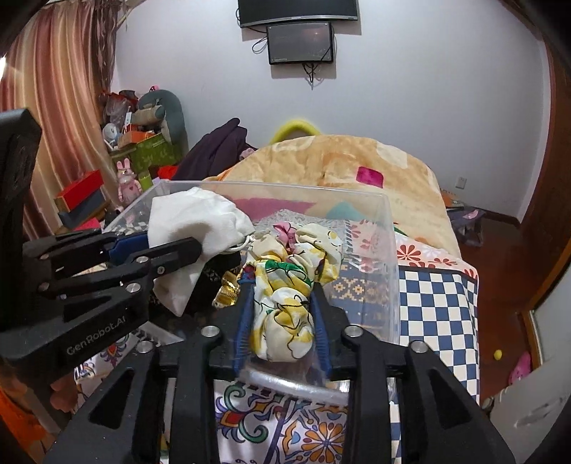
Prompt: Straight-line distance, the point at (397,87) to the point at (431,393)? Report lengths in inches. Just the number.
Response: 60.3

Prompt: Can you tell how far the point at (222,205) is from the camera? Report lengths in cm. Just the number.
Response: 16.6

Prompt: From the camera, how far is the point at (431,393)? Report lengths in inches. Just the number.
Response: 1.6

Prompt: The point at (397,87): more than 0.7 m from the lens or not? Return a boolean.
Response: True

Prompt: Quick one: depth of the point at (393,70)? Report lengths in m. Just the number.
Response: 0.928

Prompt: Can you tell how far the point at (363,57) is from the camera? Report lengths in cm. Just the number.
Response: 93.7

